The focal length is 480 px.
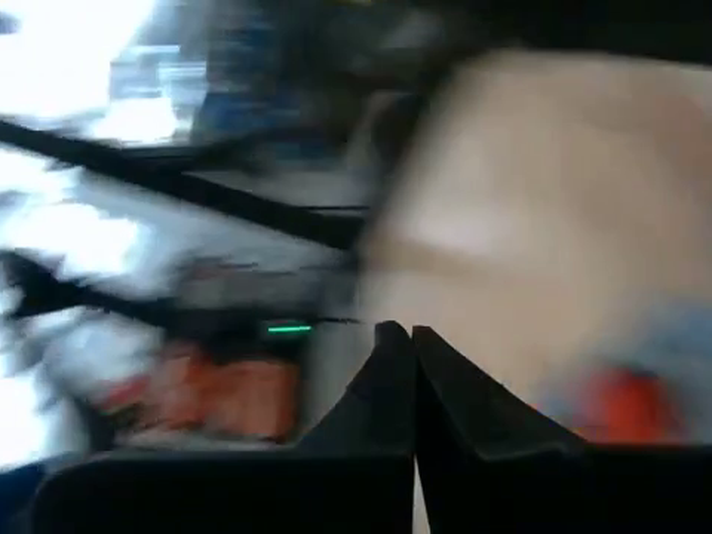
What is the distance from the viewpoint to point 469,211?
36.5 centimetres

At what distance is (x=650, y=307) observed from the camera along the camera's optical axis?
0.19 m

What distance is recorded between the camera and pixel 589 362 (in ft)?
0.69

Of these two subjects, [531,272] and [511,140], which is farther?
[511,140]

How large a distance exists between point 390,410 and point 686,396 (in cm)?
15.0

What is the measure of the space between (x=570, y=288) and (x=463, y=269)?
0.386ft

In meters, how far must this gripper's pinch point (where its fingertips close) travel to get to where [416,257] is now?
0.34

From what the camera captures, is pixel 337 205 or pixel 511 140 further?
pixel 337 205

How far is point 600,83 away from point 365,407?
25.8 centimetres

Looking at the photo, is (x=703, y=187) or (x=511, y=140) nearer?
(x=703, y=187)

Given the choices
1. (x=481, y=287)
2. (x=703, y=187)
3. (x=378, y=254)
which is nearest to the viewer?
(x=703, y=187)

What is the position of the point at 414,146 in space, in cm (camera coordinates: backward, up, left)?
(-51.5, 12.9, -6.3)

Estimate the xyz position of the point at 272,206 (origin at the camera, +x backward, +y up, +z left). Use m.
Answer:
(-0.543, 0.067, 0.093)

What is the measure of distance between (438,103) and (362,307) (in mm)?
238

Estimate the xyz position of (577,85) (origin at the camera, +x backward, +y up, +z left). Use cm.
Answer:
(-27.5, 10.6, -12.9)

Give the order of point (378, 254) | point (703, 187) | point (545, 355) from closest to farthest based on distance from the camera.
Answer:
point (703, 187) → point (545, 355) → point (378, 254)

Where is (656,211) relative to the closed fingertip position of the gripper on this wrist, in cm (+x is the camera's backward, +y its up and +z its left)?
(-8.9, 4.3, -11.3)

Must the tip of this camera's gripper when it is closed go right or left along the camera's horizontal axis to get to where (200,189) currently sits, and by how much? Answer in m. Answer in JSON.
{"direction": "left", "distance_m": 0.183}

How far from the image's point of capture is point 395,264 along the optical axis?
494 millimetres

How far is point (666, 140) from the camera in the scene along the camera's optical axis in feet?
0.66

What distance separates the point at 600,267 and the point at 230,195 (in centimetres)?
41.1

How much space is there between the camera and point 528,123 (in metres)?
0.32

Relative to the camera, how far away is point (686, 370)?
167 mm

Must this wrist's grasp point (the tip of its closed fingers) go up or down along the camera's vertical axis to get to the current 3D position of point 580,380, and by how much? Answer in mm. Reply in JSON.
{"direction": "down", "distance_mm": 32}

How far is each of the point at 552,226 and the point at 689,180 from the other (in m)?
0.08

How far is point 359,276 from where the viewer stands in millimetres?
596

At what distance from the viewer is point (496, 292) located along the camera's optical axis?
0.30 meters
